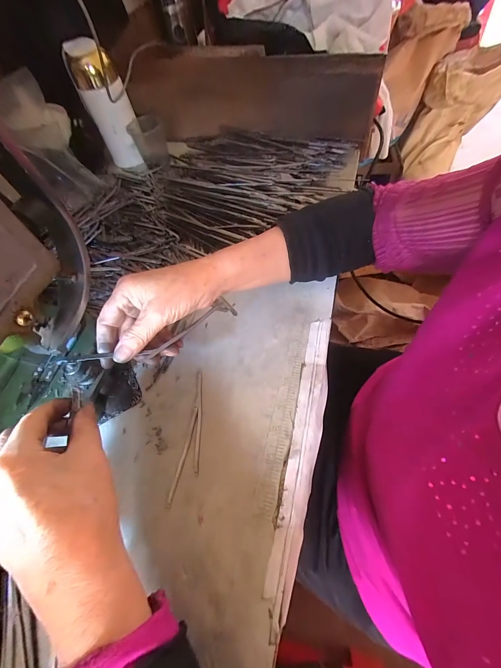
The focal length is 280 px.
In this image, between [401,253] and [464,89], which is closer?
[401,253]

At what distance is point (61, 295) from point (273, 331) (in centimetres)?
20.7

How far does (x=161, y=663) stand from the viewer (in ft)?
0.483

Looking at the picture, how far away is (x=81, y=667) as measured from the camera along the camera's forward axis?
13.7 cm

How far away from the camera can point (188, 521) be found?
0.240 m

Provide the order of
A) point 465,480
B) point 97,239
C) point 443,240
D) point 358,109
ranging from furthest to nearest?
point 358,109, point 97,239, point 443,240, point 465,480

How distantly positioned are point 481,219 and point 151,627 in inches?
13.40

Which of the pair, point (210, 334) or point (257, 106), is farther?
point (257, 106)

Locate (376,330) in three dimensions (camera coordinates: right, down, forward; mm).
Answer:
(278, -7, 625)

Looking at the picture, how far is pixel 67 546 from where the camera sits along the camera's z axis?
0.153 meters

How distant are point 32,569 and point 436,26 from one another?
2005mm

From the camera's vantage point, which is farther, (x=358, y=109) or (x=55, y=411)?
(x=358, y=109)

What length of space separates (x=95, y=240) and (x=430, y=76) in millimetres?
1702

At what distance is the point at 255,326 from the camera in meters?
0.329

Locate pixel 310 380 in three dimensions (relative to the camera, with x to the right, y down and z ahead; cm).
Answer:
(6.0, 4.7, 28.6)

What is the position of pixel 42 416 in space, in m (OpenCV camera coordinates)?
(-0.150, 0.060, 0.204)

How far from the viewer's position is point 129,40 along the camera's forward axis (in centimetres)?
51.4

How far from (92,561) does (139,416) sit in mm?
145

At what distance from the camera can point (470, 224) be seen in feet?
0.725

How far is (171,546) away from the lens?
0.231 meters

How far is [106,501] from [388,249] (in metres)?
0.336

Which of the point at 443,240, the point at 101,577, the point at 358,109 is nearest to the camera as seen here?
the point at 101,577

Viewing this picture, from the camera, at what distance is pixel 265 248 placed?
11.10 inches
